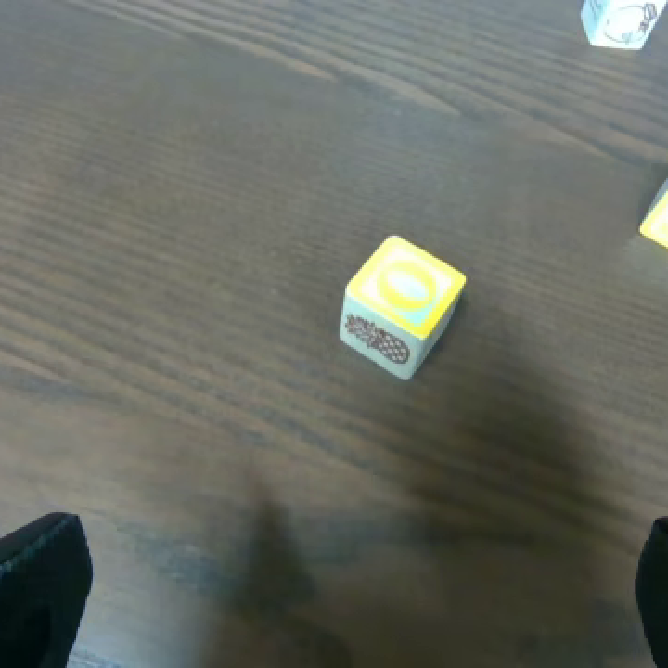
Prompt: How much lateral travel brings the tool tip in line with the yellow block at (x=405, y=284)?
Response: 0.6 in to the right to line up with the yellow block at (x=405, y=284).

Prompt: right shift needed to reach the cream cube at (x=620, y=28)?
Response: Yes.

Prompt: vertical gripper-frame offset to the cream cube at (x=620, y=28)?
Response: Just 3.1 in up.

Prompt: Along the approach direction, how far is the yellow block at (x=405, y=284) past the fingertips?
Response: About 4.3 in along the axis.

